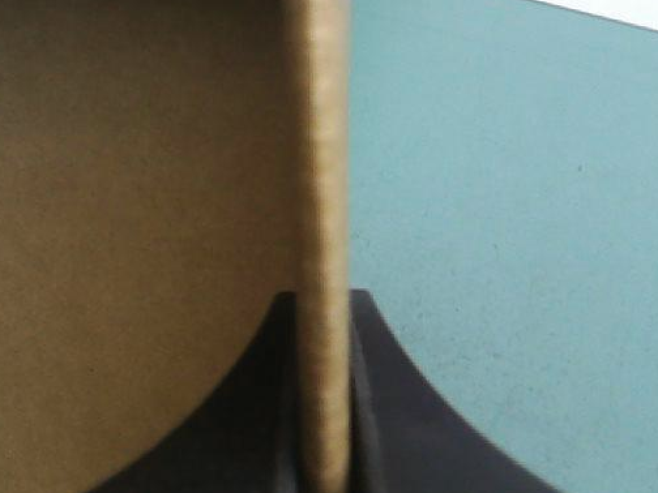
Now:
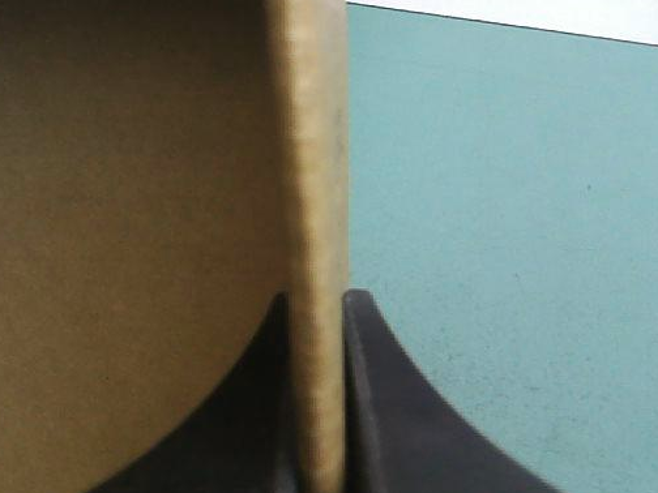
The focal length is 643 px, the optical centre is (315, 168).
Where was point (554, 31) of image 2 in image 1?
[563, 9]
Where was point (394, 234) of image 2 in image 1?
[379, 194]
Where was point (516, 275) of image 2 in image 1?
[493, 246]
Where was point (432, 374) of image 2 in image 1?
[399, 332]
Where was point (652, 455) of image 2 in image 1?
[602, 430]
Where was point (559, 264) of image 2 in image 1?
[537, 239]
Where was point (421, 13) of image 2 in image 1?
out of view
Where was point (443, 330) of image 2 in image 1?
[415, 291]
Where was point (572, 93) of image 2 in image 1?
[573, 72]
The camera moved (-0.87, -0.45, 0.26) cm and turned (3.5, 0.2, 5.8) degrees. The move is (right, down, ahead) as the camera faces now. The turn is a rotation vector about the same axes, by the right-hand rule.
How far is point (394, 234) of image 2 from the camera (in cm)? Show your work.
In image 1: (379, 194)
Lens distortion: small
Corrected for the turn = (379, 194) rotated by (-3.5, -0.2, -5.8) degrees = (381, 227)
Parallax in x = 381 − 394 = -13 px
Pixels from centre = 381 − 315 = 66 px
Depth = (focal length × move right − pixels from centre × move ahead) / parallax = (643 × (-0.87) − 66 × 0.26) / (-13) = (-559.41 − 17.16) / (-13) = -576.57 / (-13) = 44.4 cm
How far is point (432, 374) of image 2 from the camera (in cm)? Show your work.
In image 1: (399, 332)
Lens distortion: small
Corrected for the turn = (399, 332) rotated by (-3.5, -0.2, -5.8) degrees = (417, 365)
Parallax in x = 417 − 432 = -15 px
Pixels from centre = 417 − 315 = 102 px
Depth = (focal length × move right − pixels from centre × move ahead) / parallax = (643 × (-0.87) − 102 × 0.26) / (-15) = (-559.41 − 26.52) / (-15) = -585.93 / (-15) = 39.1 cm
